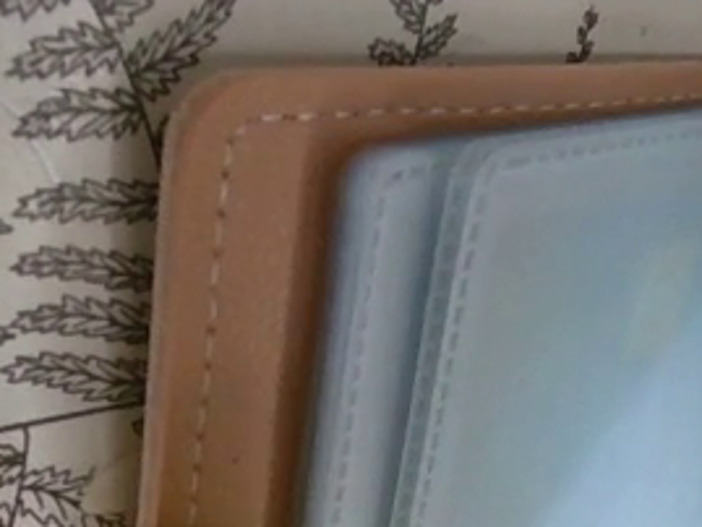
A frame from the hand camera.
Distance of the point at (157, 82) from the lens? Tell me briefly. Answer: Maybe 71mm.
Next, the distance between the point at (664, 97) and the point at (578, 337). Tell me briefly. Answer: approx 24mm
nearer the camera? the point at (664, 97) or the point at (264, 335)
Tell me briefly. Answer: Closer: the point at (264, 335)
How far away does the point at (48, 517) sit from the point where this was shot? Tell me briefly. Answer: Its depth is about 76mm.
